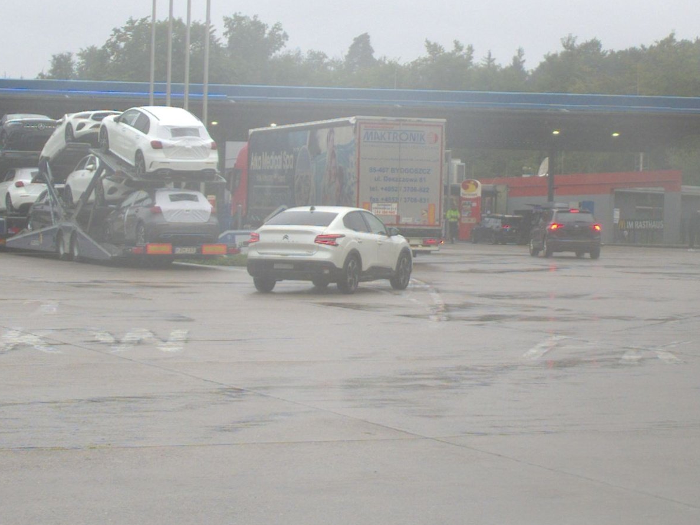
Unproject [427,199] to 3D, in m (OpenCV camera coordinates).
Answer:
(2.11, -1.70, 55.29)

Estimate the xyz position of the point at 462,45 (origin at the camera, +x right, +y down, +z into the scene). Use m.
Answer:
(3.08, -5.89, 55.07)

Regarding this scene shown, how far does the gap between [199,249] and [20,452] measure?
111 ft

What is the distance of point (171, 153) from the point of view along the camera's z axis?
149 feet

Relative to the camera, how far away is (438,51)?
55147 millimetres

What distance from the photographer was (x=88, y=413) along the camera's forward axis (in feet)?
45.4

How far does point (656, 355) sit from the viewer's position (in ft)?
68.5

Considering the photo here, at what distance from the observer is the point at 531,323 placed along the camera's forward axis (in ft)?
84.6

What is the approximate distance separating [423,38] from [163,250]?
12.7 meters

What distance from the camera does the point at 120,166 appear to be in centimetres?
4783

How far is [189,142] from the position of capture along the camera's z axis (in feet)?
149

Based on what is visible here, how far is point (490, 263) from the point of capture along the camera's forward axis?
5517cm

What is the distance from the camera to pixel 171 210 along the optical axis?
4525 centimetres

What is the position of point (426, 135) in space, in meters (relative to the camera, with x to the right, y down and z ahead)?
(2.09, -3.43, 55.22)
